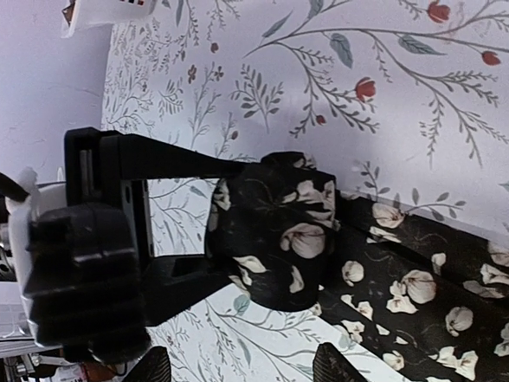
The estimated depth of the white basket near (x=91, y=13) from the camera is 10.5 inches.
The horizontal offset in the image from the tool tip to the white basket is 6.8 inches left.
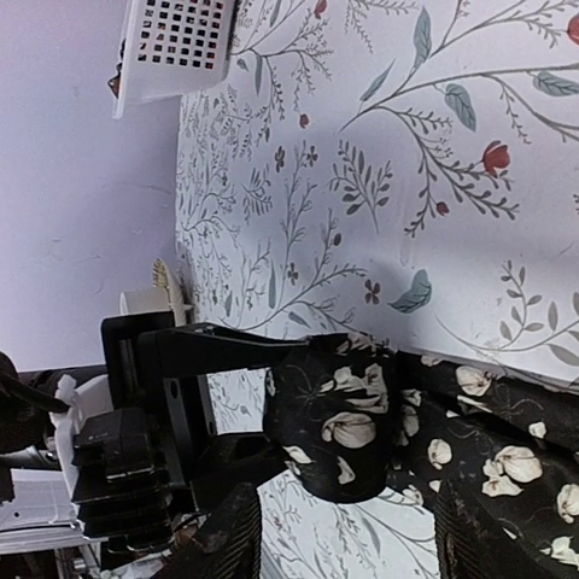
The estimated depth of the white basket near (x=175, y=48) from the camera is 12.2 inches.
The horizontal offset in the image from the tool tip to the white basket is 5.9 inches left.
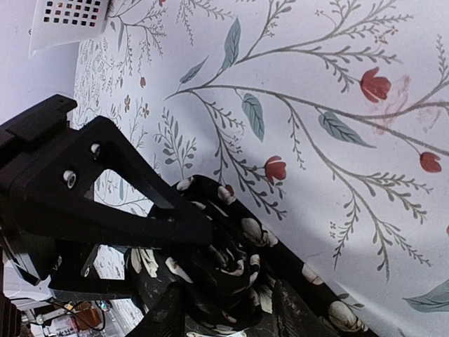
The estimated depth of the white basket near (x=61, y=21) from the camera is 8.5 inches.
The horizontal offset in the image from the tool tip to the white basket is 8.3 inches left.
